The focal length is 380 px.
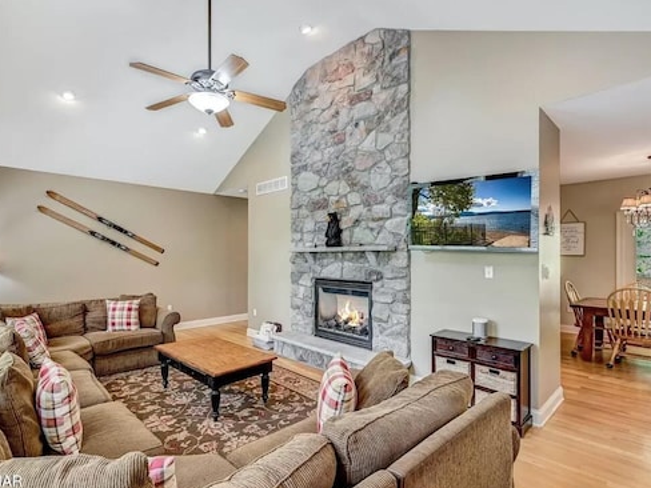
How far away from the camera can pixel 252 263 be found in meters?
6.11

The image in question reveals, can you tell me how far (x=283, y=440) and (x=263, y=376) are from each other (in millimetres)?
1583

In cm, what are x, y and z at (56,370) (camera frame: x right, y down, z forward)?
(-129, 60, 170)

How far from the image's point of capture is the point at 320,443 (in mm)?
1178

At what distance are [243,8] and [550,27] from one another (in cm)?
261

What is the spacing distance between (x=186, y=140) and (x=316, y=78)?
211cm

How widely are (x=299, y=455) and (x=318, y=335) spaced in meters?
4.00

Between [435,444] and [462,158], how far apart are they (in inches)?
118

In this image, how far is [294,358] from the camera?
489 cm

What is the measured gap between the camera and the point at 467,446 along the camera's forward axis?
1.47 metres

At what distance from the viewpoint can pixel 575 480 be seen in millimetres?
2548

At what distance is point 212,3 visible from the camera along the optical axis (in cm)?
339

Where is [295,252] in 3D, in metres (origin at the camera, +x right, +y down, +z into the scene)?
(-0.45, 0.12, 5.37)

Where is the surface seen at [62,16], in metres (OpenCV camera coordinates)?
(-2.34, -2.01, 3.11)

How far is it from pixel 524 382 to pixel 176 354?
301 centimetres

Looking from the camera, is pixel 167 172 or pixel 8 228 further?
pixel 167 172

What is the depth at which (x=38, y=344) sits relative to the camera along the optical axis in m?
3.09

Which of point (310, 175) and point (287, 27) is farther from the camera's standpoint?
point (310, 175)

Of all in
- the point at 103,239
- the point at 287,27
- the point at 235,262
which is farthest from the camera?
the point at 235,262

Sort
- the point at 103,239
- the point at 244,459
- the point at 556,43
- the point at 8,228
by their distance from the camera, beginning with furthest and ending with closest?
the point at 103,239
the point at 8,228
the point at 556,43
the point at 244,459

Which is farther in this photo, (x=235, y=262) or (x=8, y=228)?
(x=235, y=262)

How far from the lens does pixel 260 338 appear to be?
17.6 ft

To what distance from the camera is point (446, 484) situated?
53.6 inches
